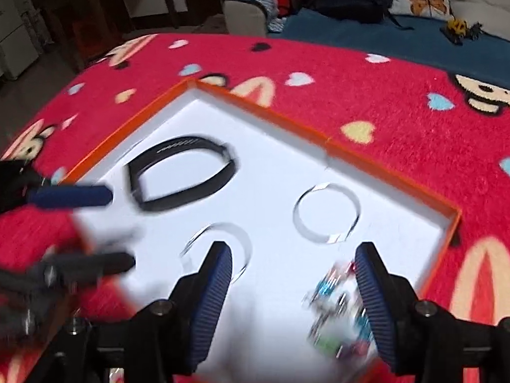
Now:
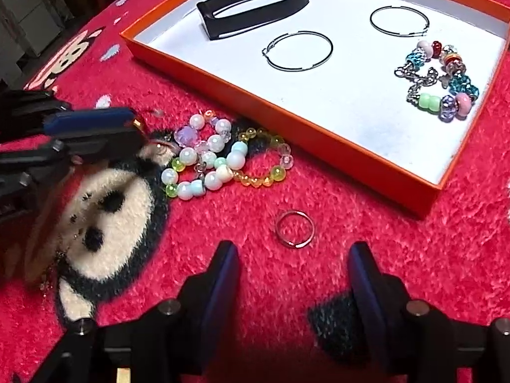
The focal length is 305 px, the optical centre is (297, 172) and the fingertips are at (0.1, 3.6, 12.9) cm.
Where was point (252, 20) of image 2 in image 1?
[175, 199]
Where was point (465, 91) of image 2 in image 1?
[364, 336]
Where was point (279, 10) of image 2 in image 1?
[203, 189]
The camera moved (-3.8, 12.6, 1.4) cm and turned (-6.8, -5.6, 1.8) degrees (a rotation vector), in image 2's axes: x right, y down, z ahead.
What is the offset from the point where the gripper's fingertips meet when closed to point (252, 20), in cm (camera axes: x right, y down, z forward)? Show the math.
In image 1: (175, 199)
Lens distortion: too large to triangulate
Estimated depth ≈ 23.3 cm
Right of the camera ≈ -3.9 cm
Down from the camera ≈ -12.8 cm
From the fingertips = (right, down, depth) - fingertips = (-3.9, -12.8, 23.3) - (0.1, 3.6, 12.9) = (-4.0, -16.4, 10.4) cm
Is that point where the fingertips would close? no
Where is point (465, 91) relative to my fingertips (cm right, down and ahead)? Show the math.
In image 1: (364, 336)
Lens distortion: too large to triangulate
Estimated depth ≈ 15.7 cm
Right of the camera ≈ 10.0 cm
Down from the camera ≈ -4.8 cm
From the fingertips = (right, down, depth) - fingertips = (10.0, -4.8, 15.7) - (0.1, 3.6, 12.9) = (9.9, -8.4, 2.8) cm
Is that point where the fingertips would close? no
